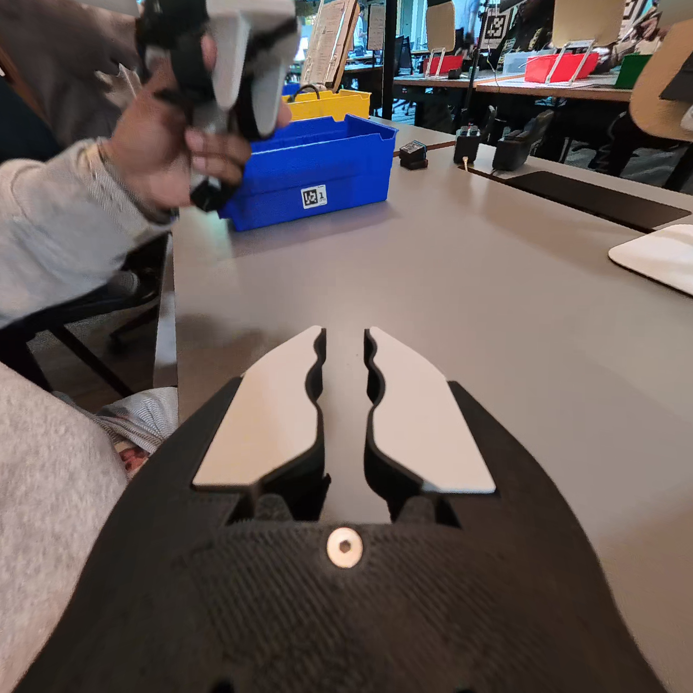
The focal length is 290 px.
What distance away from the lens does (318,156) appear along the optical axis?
0.42m

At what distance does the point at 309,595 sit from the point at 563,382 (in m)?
0.25

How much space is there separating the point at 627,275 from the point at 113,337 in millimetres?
1694

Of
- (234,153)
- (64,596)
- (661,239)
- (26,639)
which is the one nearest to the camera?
(26,639)

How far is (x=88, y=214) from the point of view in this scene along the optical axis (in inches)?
9.87

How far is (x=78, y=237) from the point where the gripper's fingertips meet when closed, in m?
0.28

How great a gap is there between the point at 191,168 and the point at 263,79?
94 mm

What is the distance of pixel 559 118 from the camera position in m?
1.52

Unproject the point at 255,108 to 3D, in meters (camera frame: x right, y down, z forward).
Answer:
(-0.073, -0.189, 0.231)

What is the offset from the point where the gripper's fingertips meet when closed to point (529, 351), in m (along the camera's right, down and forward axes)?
(0.160, 0.011, 0.108)

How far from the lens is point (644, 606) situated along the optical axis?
0.14 meters

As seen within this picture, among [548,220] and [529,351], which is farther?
[548,220]

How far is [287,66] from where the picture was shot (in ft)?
0.68

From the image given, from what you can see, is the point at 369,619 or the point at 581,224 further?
the point at 581,224

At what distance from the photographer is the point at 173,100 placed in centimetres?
21.7

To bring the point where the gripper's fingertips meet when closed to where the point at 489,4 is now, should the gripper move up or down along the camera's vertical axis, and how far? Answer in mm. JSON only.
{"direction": "up", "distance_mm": 1828}

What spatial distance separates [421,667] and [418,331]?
255 mm

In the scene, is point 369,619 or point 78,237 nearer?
point 369,619

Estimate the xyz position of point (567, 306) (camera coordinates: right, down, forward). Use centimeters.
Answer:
(22.0, -3.9, 28.9)

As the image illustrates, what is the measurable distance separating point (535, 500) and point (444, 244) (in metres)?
0.39

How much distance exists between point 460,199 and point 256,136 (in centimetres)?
38.1

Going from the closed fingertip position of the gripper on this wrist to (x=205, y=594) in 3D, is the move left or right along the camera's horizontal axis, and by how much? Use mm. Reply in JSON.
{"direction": "left", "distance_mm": 21}

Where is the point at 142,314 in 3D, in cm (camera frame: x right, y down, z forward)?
(-99.8, -15.8, 142.1)

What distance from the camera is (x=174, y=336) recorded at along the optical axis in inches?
28.78

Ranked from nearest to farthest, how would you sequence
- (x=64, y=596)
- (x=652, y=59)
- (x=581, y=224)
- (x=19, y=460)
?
1. (x=64, y=596)
2. (x=19, y=460)
3. (x=652, y=59)
4. (x=581, y=224)

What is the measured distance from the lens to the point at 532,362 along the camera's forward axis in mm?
243

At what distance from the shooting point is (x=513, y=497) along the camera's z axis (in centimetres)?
6.3
